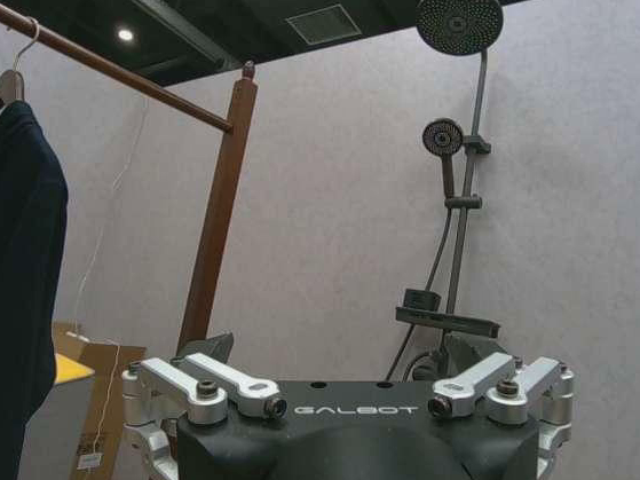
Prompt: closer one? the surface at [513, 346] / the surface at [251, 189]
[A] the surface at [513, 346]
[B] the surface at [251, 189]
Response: A

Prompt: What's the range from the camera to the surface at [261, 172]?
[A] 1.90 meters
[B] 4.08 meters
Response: A

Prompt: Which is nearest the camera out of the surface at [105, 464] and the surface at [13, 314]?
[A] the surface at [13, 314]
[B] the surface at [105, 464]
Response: A

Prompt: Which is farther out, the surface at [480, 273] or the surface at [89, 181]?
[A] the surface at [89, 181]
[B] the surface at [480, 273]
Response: A

